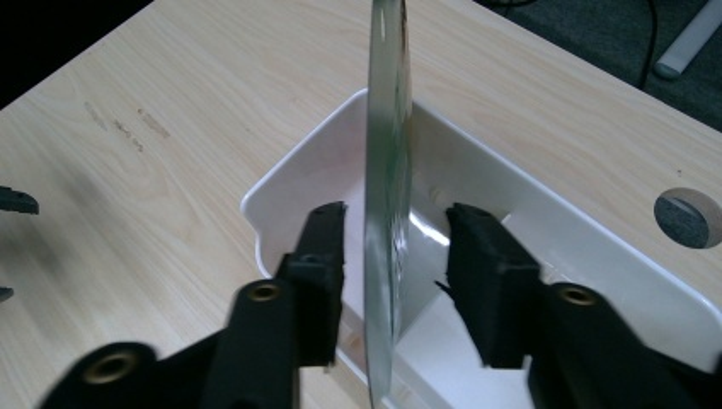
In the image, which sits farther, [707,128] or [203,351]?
[707,128]

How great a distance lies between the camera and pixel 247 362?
0.05m

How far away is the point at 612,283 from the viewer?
0.21 m

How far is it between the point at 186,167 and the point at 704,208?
0.43m

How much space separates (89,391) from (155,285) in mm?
281

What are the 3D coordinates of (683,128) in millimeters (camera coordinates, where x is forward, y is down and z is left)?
(308, -63, -271)

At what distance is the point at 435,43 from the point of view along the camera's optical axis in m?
0.37

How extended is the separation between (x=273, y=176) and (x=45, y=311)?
242 millimetres

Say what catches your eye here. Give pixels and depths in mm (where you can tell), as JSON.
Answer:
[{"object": "tray", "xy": [281, 179], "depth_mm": 232}, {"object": "packet", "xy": [387, 171]}]

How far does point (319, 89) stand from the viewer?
359 millimetres

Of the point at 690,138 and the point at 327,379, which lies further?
the point at 690,138

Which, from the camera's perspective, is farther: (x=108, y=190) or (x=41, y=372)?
(x=108, y=190)

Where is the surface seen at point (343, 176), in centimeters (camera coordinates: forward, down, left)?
(28.7, -2.1, 1.3)

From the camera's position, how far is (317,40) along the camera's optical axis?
0.38 meters

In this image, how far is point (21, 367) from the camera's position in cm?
28.5

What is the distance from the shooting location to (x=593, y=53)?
116.6cm

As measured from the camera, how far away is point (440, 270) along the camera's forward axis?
0.925 ft

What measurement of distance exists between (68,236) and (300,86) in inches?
9.77
